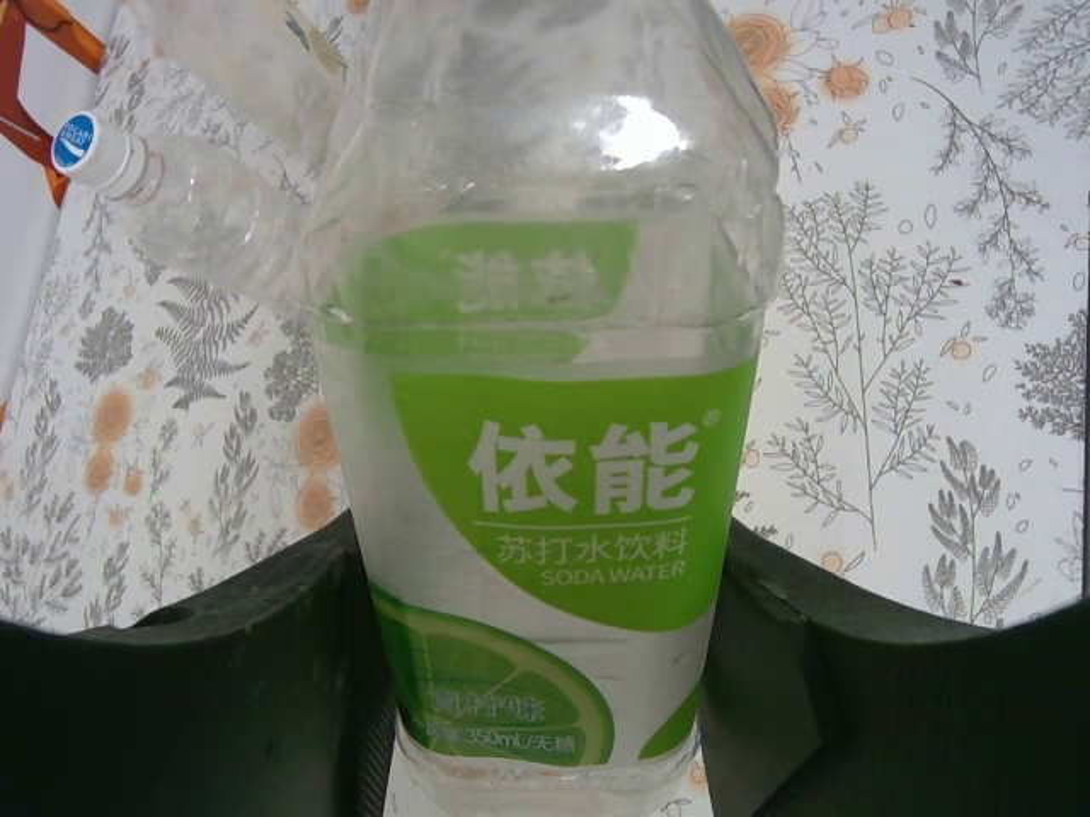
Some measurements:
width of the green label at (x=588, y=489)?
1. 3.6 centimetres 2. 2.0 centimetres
1. 3.6 centimetres
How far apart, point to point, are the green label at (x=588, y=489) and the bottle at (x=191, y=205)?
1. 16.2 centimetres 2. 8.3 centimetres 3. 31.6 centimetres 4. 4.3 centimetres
3. 31.6 centimetres
